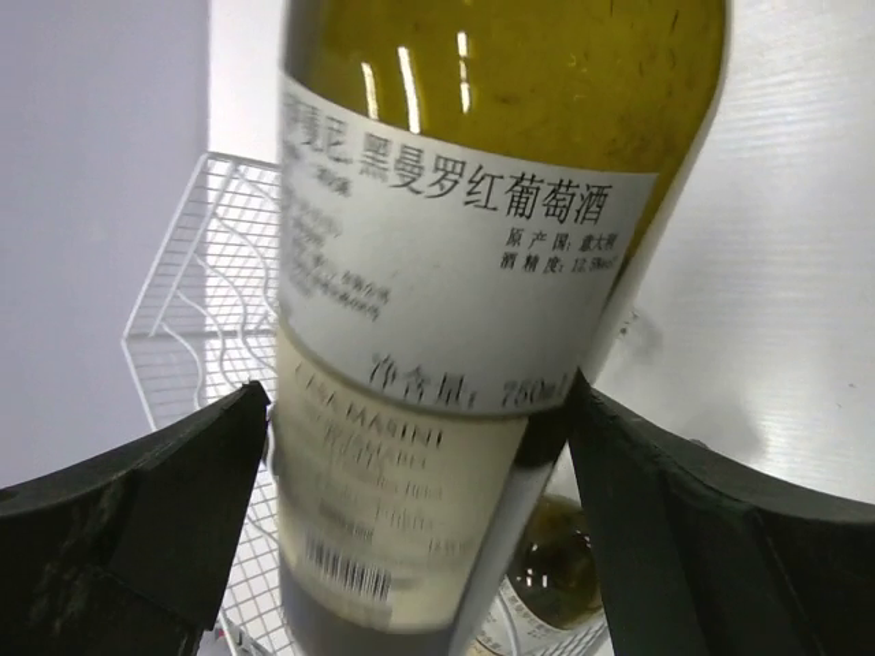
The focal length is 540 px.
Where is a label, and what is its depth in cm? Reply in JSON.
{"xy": [447, 269], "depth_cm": 7.7}
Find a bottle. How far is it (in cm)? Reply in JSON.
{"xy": [484, 151], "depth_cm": 6.8}
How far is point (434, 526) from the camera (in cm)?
10.8
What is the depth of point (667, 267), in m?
0.305
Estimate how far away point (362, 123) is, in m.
0.070
